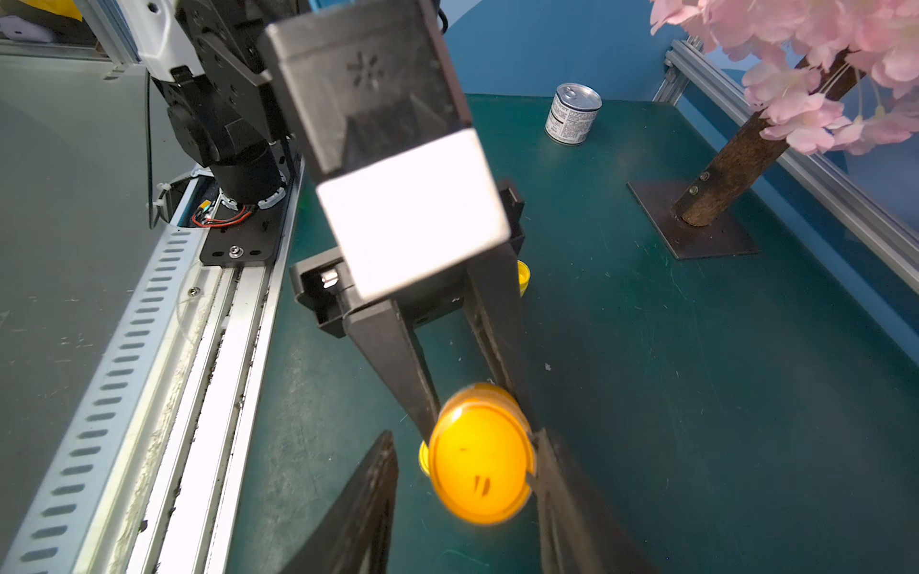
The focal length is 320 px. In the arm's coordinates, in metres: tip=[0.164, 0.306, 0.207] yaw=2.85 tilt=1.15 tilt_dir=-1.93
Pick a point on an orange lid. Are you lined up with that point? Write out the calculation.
Orange lid: pixel (480, 472)
Going straight down, the gripper lands at: (458, 458)
Offset right in the picture ≈ 0.007 m
Offset up in the picture ≈ -0.003 m
Picture right, in the arm's axes = (cos(yaw), sin(yaw)) = (cos(2.85), sin(2.85)) = (-0.958, 0.287)
Picture up, in the arm's axes = (-sin(yaw), cos(yaw)) = (-0.287, -0.958)
Move = offset right × picture right + offset up × picture up = 0.007 × (-0.958, 0.287) + (-0.003) × (-0.287, -0.958) = (-0.006, 0.005) m
Target = tip + move = (0.164, 0.306) + (-0.006, 0.005) = (0.158, 0.311) m
Distance to move = √((-0.006)² + 0.005²) = 0.008 m
Lined up (within 0.02 m)? 0.008 < 0.02, so yes
